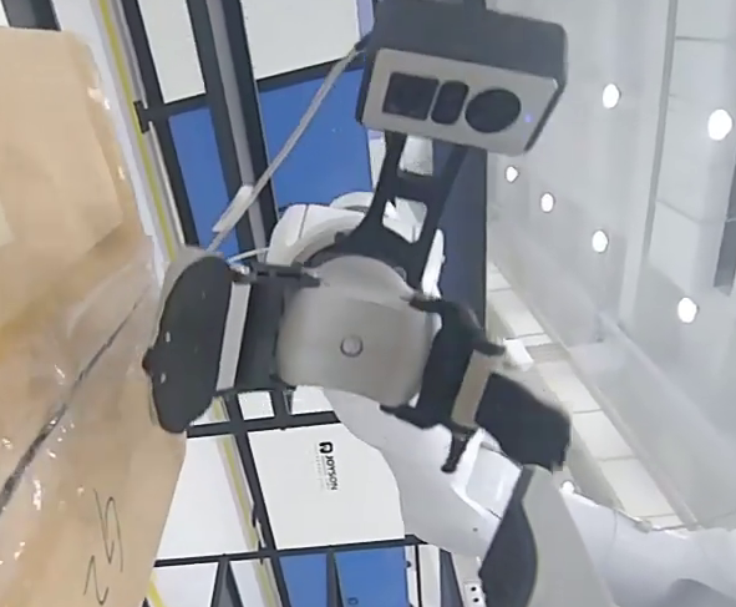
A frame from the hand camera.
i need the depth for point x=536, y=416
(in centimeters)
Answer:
19 cm
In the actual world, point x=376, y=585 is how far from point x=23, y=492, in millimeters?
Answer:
3405 mm
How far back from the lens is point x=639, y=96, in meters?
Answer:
5.16 m
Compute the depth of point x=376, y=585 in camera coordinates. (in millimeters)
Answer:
3210 mm
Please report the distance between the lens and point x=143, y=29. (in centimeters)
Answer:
284 cm
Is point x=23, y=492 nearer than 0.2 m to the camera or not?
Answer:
Yes
